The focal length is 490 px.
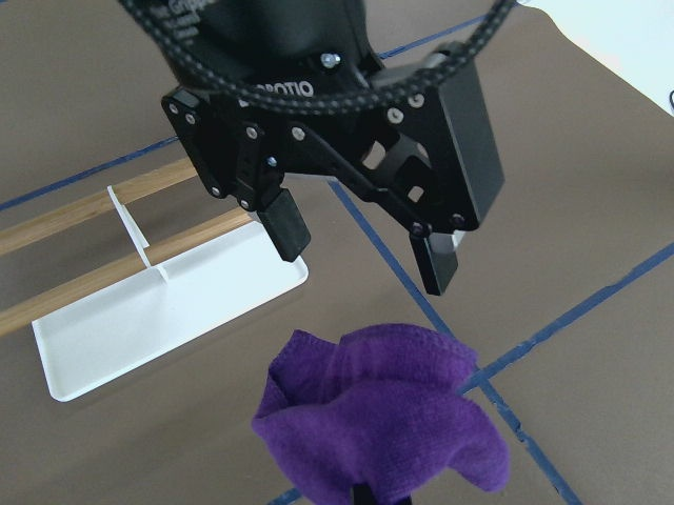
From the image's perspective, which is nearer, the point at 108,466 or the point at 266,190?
the point at 266,190

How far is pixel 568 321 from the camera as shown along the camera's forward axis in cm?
44.9

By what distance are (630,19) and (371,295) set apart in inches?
25.52

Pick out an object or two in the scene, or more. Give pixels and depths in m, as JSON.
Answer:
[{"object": "towel", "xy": [379, 426], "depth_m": 0.143}]

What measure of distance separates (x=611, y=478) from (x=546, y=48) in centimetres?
53.9

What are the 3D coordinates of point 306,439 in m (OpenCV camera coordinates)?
(-0.010, 0.061, 0.157)

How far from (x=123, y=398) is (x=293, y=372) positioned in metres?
0.300

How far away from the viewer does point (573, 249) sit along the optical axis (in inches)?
19.29

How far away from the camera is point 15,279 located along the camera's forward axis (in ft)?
1.570

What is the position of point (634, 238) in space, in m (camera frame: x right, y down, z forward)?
(0.303, -0.013, 0.497)

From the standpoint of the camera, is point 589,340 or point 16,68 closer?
point 589,340

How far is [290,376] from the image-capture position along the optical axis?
17.7cm

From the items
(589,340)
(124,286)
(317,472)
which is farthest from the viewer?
(124,286)

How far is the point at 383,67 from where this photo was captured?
0.170 m

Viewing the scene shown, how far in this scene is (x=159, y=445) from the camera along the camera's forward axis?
1.289 feet

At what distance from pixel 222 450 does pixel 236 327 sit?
10.6cm

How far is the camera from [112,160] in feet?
1.845

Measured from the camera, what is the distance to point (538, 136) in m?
0.574
